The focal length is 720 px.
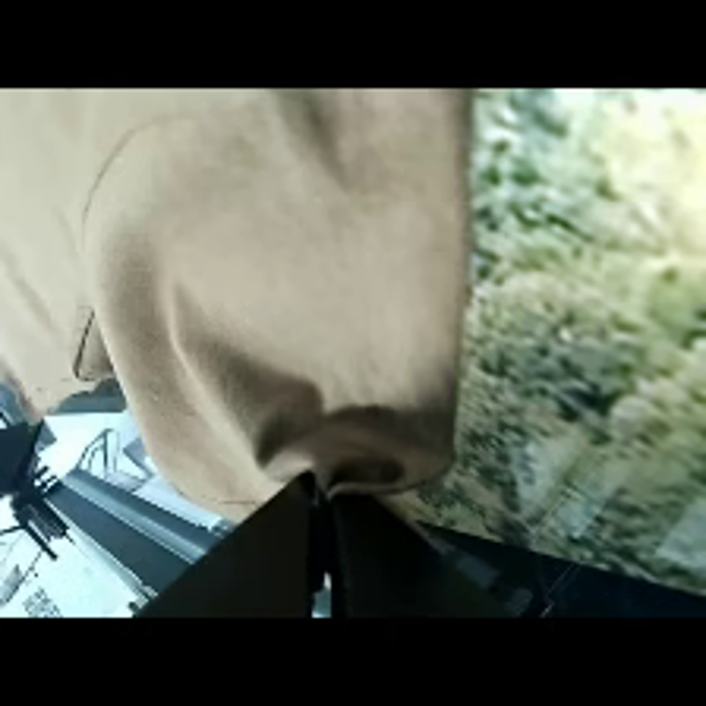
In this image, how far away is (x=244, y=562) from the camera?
114 mm

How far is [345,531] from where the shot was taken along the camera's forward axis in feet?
0.426

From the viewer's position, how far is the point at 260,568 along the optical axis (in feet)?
0.369

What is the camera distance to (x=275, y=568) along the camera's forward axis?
0.372 ft

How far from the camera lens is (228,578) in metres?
0.109

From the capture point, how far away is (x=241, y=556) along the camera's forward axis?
0.117 metres

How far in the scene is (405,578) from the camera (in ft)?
0.360

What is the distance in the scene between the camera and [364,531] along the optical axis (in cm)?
12.8
